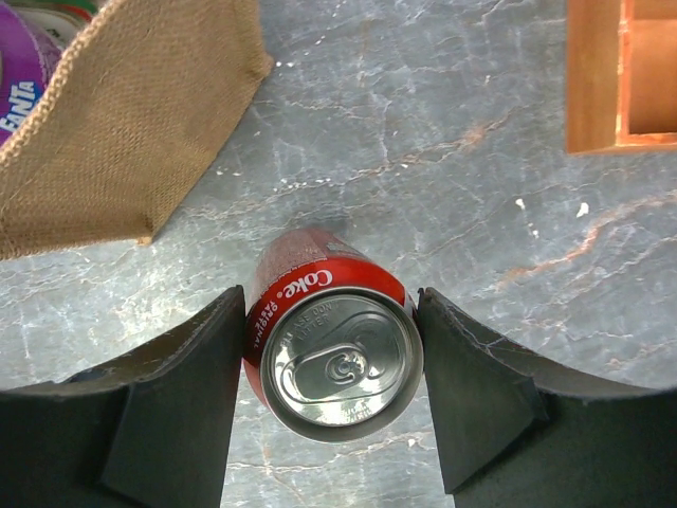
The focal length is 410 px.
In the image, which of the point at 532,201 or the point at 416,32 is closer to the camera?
the point at 416,32

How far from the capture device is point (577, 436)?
54 millimetres

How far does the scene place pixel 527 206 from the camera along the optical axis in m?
0.28

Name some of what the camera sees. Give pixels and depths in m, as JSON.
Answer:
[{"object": "can", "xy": [339, 370], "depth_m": 0.129}]

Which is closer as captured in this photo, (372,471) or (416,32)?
(416,32)

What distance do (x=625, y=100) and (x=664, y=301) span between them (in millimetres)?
163

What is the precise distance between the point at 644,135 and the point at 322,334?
0.764 ft

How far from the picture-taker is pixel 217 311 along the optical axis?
11.8 centimetres

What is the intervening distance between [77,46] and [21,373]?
0.801ft

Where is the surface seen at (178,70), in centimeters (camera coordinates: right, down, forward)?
(-6.2, -7.1, 15.8)

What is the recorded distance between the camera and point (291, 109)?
26.1 centimetres

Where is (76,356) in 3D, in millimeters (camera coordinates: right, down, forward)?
(-170, 65, 266)

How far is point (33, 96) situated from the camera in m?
0.15

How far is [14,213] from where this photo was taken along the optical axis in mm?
128

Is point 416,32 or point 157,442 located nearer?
point 157,442

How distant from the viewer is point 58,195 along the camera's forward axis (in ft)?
0.47

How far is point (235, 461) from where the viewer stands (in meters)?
0.28

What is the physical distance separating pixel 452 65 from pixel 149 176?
0.20 meters
